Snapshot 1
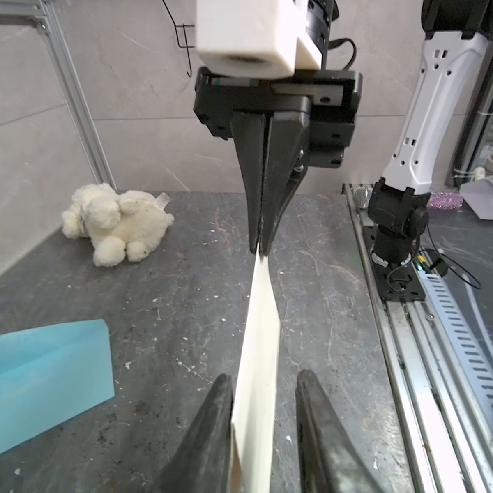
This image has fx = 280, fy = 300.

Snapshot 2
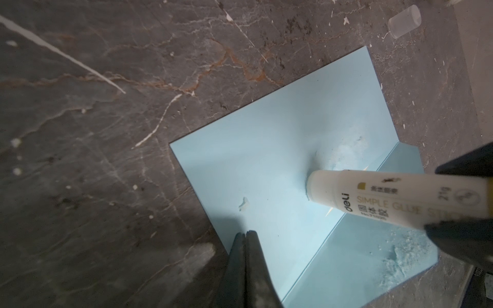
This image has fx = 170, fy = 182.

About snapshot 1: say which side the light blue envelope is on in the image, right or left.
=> Left
